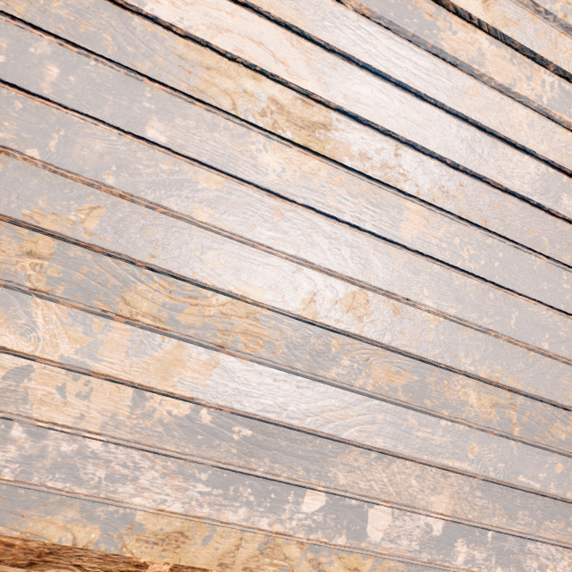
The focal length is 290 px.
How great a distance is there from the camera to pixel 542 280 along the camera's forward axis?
53.5 inches

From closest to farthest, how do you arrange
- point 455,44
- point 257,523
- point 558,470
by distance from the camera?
point 257,523 → point 455,44 → point 558,470

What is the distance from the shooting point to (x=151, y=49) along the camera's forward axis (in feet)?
3.43

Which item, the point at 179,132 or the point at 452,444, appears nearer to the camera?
the point at 179,132

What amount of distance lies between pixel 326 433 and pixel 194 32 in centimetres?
163

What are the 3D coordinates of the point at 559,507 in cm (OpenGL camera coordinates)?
(134, -108, -140)

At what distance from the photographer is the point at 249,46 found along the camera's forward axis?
110cm

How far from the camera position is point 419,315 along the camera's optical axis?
49.4 inches

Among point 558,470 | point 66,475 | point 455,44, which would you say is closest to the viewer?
point 66,475

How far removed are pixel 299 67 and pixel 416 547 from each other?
2085 millimetres

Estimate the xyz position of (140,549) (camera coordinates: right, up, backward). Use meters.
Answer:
(-0.54, -0.97, -1.06)

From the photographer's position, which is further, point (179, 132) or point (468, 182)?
point (468, 182)

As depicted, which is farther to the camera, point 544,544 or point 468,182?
point 544,544

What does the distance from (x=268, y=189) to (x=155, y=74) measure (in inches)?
22.3

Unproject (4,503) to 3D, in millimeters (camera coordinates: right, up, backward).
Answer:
(-968, -749, -985)

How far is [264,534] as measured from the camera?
1146mm

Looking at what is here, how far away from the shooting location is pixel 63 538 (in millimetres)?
1012

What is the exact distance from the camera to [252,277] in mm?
1117

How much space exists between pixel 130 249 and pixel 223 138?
0.55 m

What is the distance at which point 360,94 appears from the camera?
119 cm

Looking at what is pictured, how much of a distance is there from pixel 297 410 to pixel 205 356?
43cm

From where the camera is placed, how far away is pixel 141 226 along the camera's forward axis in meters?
1.05

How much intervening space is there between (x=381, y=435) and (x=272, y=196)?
110cm
